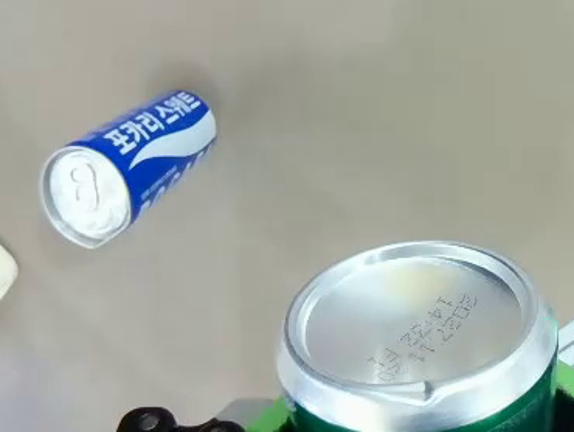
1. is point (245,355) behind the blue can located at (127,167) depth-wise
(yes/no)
yes
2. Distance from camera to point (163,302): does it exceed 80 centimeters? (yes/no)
no
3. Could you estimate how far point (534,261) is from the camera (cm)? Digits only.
37.3
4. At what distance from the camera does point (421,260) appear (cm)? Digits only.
12.2
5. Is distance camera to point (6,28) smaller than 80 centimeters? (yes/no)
yes
